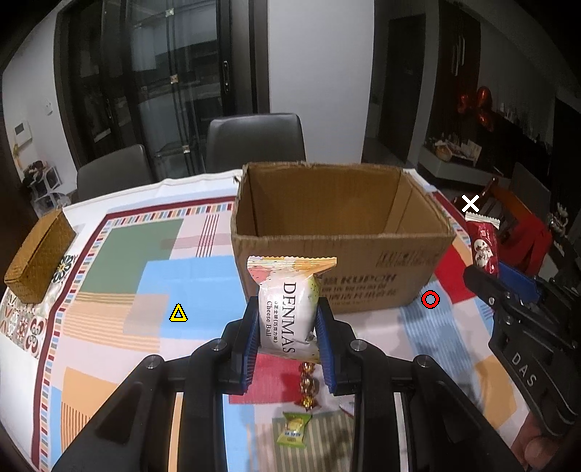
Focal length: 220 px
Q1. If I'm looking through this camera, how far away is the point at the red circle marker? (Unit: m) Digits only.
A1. 0.301

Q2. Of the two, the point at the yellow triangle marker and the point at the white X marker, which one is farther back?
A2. point at the white X marker

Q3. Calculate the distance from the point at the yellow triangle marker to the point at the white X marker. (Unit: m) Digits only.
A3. 0.942

